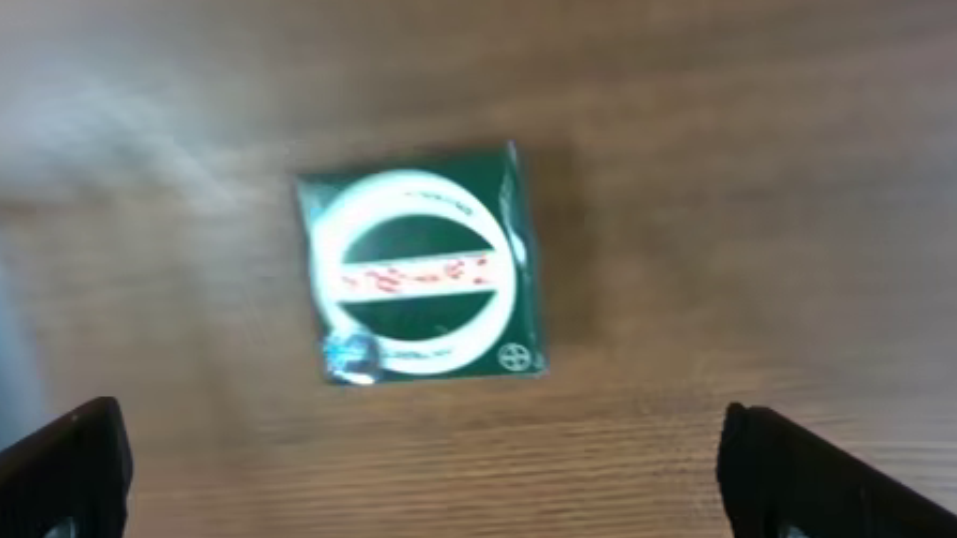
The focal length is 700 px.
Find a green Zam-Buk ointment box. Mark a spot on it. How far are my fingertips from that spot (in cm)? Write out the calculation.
Where the fingertips would meet: at (439, 435), depth ≈ 9.5 cm
Green Zam-Buk ointment box: at (416, 223), depth ≈ 19.2 cm
Ahead = object depth - fingertip depth = 19.2 - 9.5 = 9.7 cm
Right of the fingertips ≈ -0.7 cm
Down from the fingertips ≈ -2.3 cm
Total distance = √(ahead² + right² + down²) = √(9.7² + (-0.7)² + (-2.3)²) = 10.0 cm
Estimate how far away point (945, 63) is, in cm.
19.0
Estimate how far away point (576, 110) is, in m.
0.208
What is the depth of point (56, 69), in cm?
23.7
